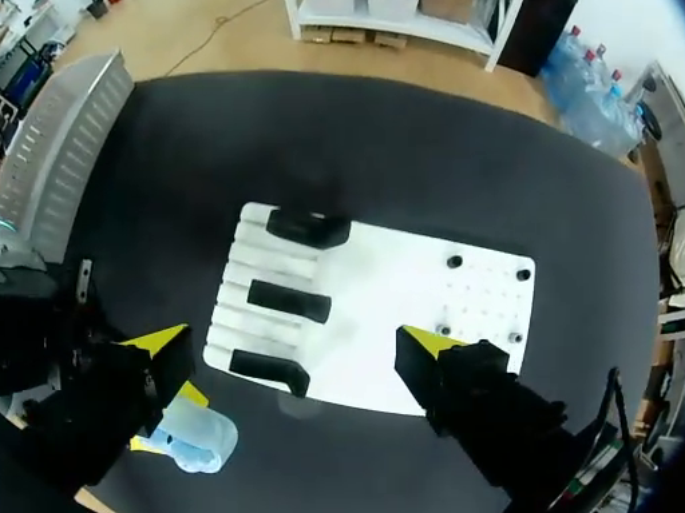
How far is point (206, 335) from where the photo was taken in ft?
0.766

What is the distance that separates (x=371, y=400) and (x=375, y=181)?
0.199 metres

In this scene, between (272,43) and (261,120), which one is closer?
(261,120)

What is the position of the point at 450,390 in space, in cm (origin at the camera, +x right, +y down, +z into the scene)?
(3.2, 3.9, 7.2)

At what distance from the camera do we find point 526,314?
23.2 cm

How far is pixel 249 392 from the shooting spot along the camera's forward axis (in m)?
0.225

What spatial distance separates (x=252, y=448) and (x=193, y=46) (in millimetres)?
2085

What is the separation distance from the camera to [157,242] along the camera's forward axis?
249 mm

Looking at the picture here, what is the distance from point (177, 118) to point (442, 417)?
0.384m

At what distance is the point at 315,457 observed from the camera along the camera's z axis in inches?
8.44

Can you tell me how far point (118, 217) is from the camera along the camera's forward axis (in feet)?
0.831

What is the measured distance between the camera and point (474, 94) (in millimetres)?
1178

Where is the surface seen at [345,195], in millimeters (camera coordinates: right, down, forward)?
(4, -56, 260)

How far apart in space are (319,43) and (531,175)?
59.39 inches

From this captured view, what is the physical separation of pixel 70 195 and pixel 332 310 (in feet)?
1.207

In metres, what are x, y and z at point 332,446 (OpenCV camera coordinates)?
(-0.003, 0.175, 0.217)

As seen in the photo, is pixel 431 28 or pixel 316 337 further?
pixel 431 28

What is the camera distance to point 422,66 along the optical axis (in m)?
1.210

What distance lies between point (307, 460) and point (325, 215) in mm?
234

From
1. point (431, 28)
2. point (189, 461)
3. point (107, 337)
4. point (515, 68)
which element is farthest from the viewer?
point (515, 68)

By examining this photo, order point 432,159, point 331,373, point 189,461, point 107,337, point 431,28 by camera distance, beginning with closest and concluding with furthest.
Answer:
point 189,461 < point 107,337 < point 331,373 < point 432,159 < point 431,28

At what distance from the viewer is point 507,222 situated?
0.257m
